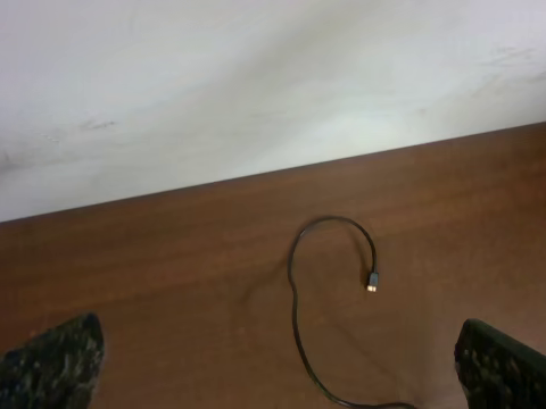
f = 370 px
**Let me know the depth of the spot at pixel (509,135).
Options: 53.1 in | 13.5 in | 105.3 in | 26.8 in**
26.8 in

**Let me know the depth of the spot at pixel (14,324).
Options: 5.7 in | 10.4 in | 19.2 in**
19.2 in

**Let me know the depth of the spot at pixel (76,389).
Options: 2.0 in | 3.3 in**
3.3 in

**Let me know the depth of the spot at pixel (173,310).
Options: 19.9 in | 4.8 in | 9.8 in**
19.9 in

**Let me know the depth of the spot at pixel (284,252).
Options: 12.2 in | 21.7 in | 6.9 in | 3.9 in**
21.7 in

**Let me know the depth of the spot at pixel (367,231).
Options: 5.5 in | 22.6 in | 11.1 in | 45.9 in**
22.6 in

